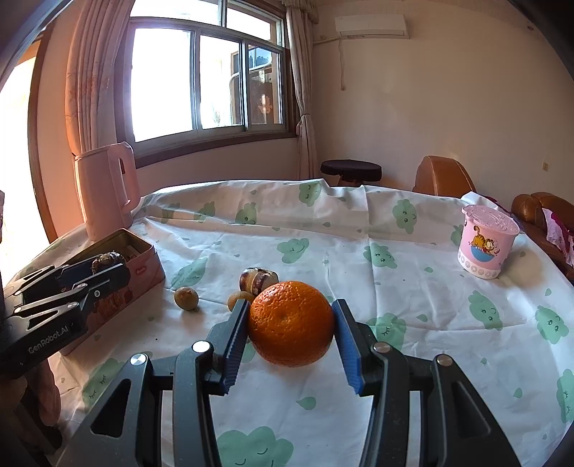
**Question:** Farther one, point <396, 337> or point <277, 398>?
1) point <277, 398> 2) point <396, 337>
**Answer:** 2) point <396, 337>

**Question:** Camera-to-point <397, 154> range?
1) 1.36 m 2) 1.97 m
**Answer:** 2) 1.97 m

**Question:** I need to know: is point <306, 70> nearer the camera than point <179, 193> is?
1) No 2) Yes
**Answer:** 1) No

